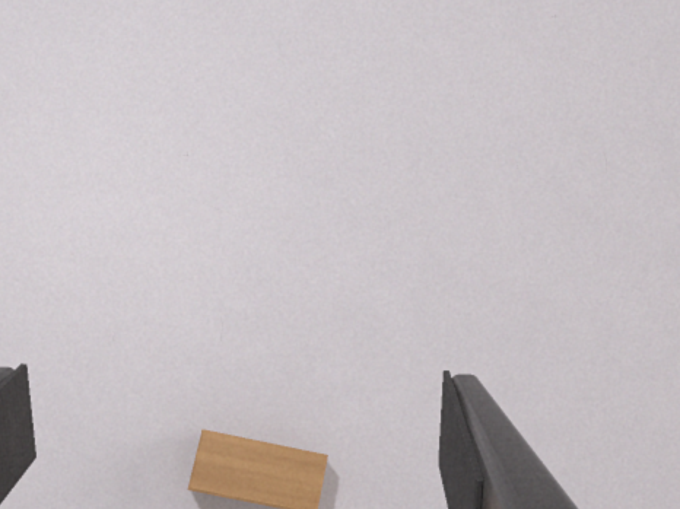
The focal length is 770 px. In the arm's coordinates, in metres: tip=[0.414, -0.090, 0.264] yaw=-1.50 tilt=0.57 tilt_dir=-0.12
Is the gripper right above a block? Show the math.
Block: pixel (259, 471)
Where the gripper would land: (240, 468)
Offset right in the image ~ 0.009 m
Offset up in the image ~ -0.002 m
Image right, in the arm's axes = (cos(yaw), sin(yaw)) = (cos(-1.50), sin(-1.50)) = (0.071, -0.997)
Image up, in the arm's axes = (-sin(yaw), cos(yaw)) = (0.997, 0.071)
Move = offset right * image right + offset up * image up = 0.009 * (0.071, -0.997) + (-0.002) * (0.997, 0.071) = (-0.001, -0.009) m
Goal = tip + move = (0.414, -0.090) + (-0.001, -0.009) = (0.413, -0.099) m
Distance to move = sqrt((-0.001)**2 + (-0.009)**2) = 0.009 m
Lined up (within 0.02 m)? 0.009 < 0.02, so yes
